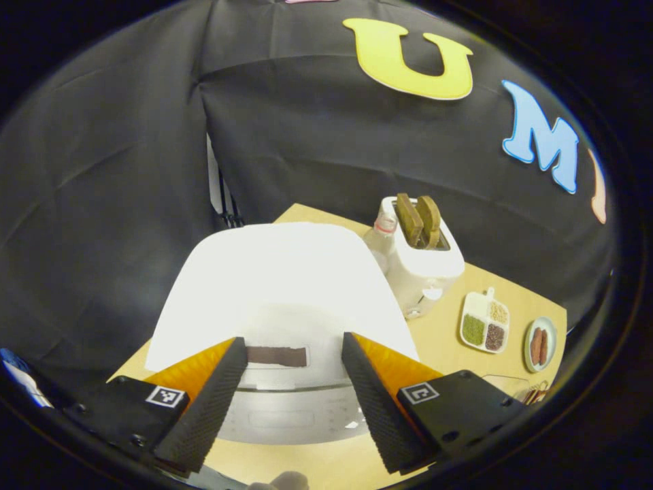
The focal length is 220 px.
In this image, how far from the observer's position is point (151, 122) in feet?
1.048

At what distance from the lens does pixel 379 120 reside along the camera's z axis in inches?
13.01

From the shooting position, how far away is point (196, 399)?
60mm

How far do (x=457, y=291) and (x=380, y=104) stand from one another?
19.29 inches

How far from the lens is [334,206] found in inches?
19.31

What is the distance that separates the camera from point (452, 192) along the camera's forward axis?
0.387 meters

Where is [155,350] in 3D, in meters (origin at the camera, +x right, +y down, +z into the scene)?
(-0.155, 0.114, 0.132)

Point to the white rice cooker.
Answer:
[283,286]

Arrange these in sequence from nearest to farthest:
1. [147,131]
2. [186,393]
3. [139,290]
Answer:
[186,393] < [147,131] < [139,290]

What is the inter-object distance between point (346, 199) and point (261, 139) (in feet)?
0.797

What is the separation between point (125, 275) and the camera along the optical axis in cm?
41.6

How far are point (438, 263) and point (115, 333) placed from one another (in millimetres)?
924

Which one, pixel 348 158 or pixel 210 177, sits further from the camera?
pixel 210 177

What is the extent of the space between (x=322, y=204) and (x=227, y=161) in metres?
0.269

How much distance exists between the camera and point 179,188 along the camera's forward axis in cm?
48.5

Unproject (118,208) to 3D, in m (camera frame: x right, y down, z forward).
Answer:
(-0.507, -0.111, 0.343)

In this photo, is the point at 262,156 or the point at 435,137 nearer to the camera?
the point at 435,137

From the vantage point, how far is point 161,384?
62mm
